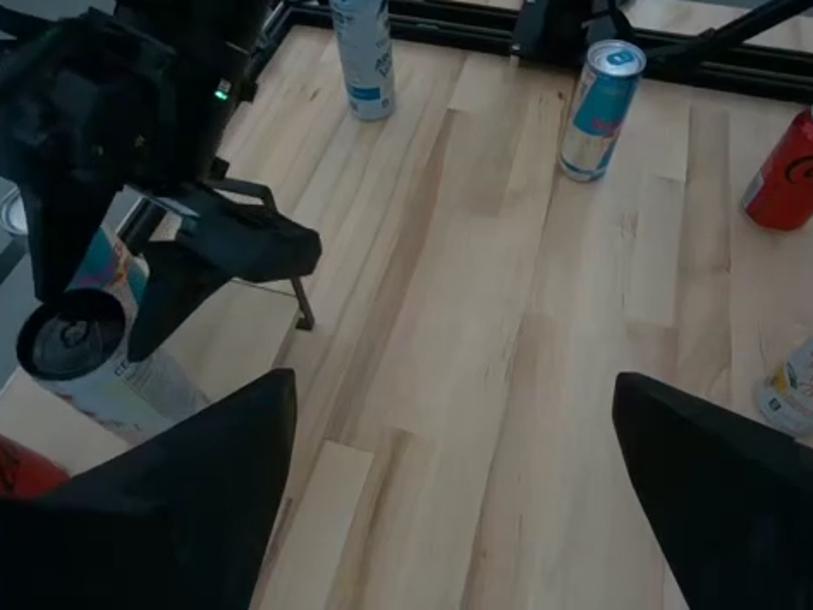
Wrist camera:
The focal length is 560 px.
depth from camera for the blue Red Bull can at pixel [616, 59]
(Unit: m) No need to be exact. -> 0.51
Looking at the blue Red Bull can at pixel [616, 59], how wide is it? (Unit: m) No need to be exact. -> 0.05
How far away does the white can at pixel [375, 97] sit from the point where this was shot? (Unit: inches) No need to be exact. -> 25
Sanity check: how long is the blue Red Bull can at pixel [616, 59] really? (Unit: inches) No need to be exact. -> 6
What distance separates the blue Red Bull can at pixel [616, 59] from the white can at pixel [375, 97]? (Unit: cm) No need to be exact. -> 26
